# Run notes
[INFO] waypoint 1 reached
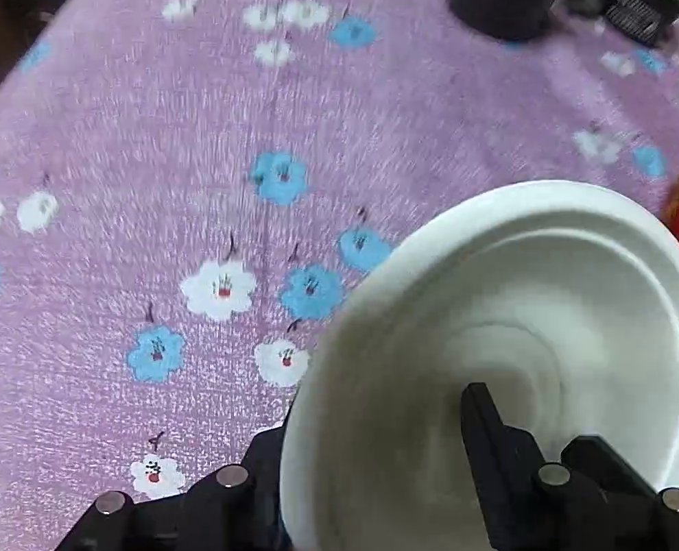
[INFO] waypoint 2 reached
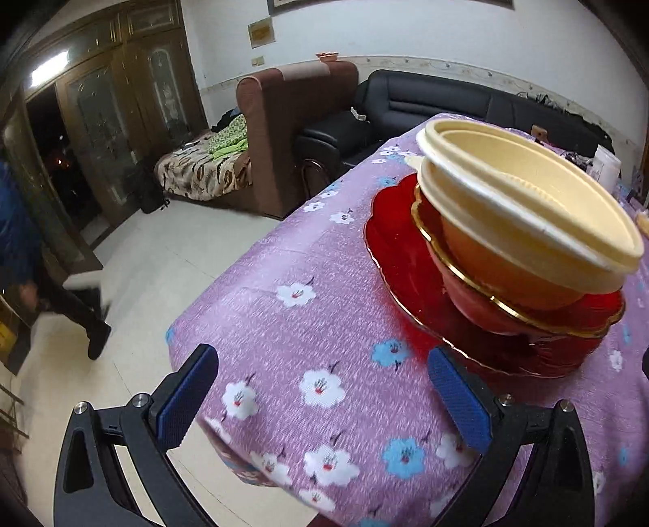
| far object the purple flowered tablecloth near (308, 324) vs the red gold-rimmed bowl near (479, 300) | the purple flowered tablecloth |
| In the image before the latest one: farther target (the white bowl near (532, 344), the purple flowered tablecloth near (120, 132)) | the purple flowered tablecloth |
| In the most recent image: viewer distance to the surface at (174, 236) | 165.6 cm |
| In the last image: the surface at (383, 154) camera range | 34.2 cm |
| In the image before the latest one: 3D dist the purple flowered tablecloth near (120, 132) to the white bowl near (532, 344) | 18.5 cm |
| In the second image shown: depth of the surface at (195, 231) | 164.6 cm |
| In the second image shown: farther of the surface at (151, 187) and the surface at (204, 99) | the surface at (204, 99) |
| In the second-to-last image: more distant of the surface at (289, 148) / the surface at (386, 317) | the surface at (289, 148) |
